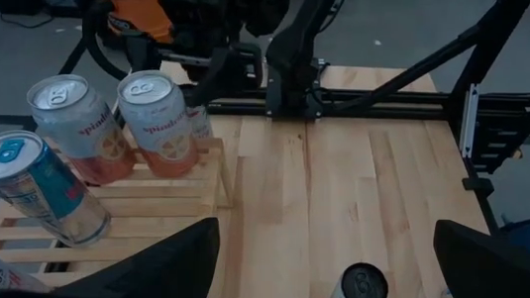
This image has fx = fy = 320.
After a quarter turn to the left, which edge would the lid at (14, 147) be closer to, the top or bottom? Bottom
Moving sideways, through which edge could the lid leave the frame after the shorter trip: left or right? Left
